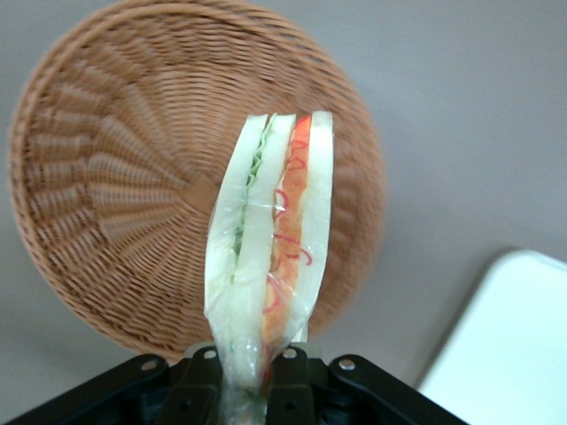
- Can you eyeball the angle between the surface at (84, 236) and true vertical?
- 31 degrees.
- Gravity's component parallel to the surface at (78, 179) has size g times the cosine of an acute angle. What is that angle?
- 34 degrees.
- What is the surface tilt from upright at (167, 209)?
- 89 degrees.
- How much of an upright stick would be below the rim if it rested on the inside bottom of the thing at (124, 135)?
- 4.8 cm.
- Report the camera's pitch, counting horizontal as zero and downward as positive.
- 77 degrees.
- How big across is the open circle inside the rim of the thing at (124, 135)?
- 26.8 cm.
